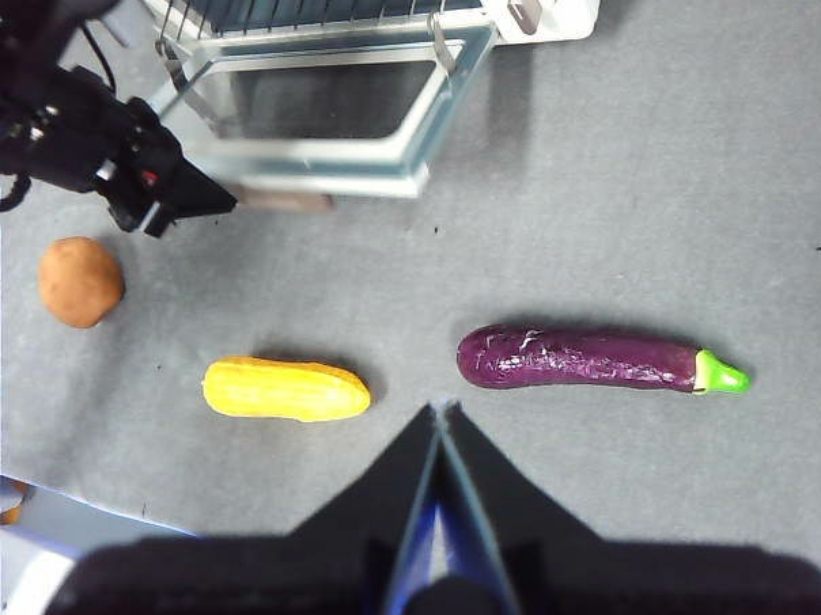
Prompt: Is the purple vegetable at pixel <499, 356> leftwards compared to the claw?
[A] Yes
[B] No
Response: B

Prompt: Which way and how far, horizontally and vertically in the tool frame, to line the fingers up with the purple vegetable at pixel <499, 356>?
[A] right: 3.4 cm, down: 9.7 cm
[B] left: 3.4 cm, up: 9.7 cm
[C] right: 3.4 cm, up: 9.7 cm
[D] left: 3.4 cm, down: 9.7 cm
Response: A

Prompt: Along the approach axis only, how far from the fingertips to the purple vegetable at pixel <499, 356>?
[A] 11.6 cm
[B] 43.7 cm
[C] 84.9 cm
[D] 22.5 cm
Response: D

